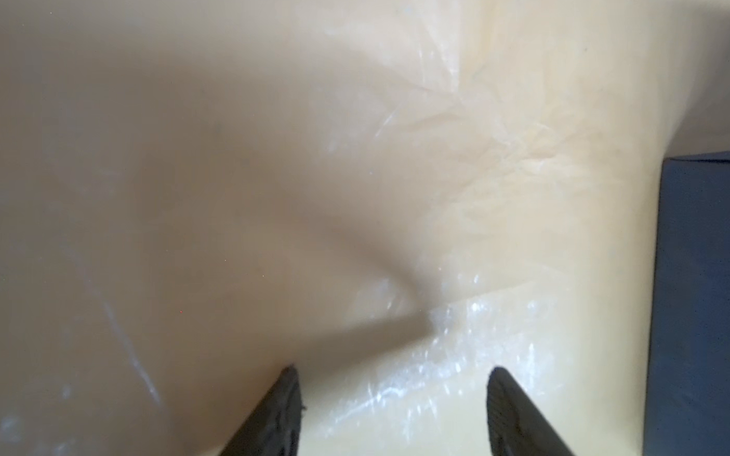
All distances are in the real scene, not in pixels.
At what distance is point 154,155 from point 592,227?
13.6 cm

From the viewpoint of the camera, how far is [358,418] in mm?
112

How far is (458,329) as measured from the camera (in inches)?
4.50

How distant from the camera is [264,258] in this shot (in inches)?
3.71

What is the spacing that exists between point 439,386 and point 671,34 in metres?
0.144

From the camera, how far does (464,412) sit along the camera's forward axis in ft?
0.399

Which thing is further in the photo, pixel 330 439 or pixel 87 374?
pixel 330 439

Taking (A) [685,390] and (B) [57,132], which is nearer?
(B) [57,132]

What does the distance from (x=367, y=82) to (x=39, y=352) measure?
9.4cm

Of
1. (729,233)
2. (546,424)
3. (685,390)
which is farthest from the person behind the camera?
(685,390)

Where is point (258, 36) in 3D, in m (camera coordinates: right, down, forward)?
(-0.025, -0.043, 0.082)

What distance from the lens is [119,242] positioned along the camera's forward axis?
0.280 feet

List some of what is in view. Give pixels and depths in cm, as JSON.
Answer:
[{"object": "paper", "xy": [287, 100], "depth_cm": 8.7}]

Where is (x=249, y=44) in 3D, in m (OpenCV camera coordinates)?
(-0.027, -0.041, 0.082)

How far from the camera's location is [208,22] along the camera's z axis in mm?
79

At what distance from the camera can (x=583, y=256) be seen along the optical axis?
0.122 m

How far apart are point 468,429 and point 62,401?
11.2cm

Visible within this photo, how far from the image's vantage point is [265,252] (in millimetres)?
94
